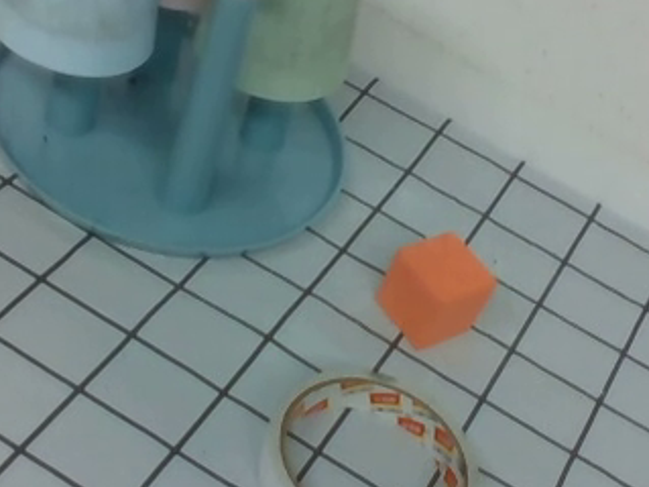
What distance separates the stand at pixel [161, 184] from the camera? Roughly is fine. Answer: 0.61 meters
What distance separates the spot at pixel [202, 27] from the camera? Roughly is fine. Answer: 0.57 meters
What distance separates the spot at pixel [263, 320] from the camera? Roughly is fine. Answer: 0.57 meters
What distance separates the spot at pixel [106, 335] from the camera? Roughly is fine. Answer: 0.54 meters
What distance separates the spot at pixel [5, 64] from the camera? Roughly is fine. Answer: 0.63 meters
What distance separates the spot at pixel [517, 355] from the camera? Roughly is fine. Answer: 0.61 meters
